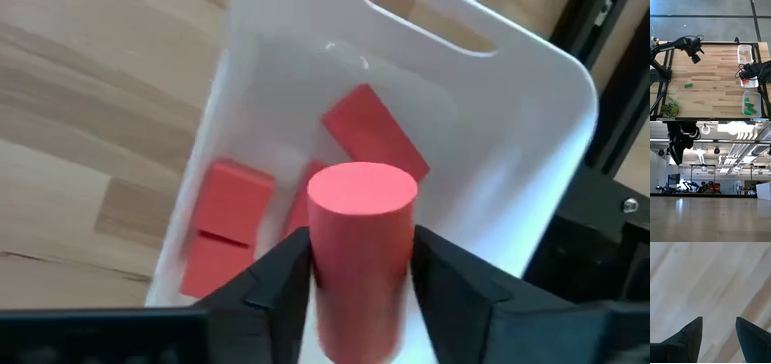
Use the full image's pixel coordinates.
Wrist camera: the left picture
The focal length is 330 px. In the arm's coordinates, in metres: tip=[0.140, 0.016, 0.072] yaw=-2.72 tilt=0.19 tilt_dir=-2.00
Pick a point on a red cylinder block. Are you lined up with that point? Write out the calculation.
Red cylinder block: pixel (362, 233)
Where the gripper would land: (363, 239)
Offset right in the image ≈ -0.008 m
Offset up in the image ≈ 0.014 m
Image right, in the arm's axes = (cos(yaw), sin(yaw)) = (cos(-2.72), sin(-2.72)) = (-0.912, -0.409)
Image up, in the arm's axes = (-sin(yaw), cos(yaw)) = (0.409, -0.912)
Move = offset right × image right + offset up × image up = -0.008 × (-0.912, -0.409) + 0.014 × (0.409, -0.912) = (0.013, -0.009) m
Target = tip + move = (0.140, 0.016) + (0.013, -0.009) = (0.153, 0.007) m
Length of the move = √(0.013² + (-0.009)²) = 0.016 m
Lined up (within 0.02 m)? 0.016 < 0.02, so yes
